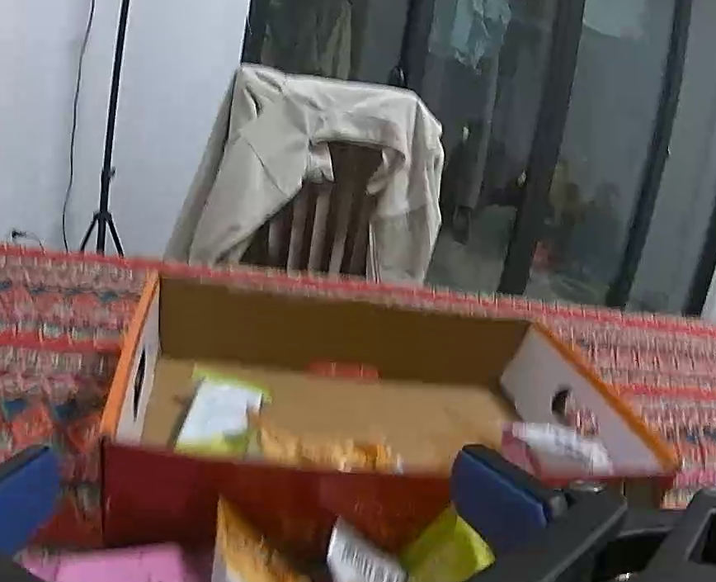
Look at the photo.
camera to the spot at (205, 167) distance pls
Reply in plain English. From the viewpoint of this photo, the spot at (205, 167) is 131.4 centimeters away.
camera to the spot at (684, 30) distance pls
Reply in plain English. From the viewpoint of this photo, the spot at (684, 30) is 221.4 centimeters away.
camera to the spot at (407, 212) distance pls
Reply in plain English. From the viewpoint of this photo, the spot at (407, 212) is 139.5 centimeters away.
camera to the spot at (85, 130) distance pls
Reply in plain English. From the viewpoint of this photo, the spot at (85, 130) is 163.1 centimeters away.
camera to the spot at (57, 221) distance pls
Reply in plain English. From the viewpoint of this photo, the spot at (57, 221) is 162.7 centimeters away.
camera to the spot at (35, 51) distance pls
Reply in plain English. From the viewpoint of this photo, the spot at (35, 51) is 128.6 centimeters away.
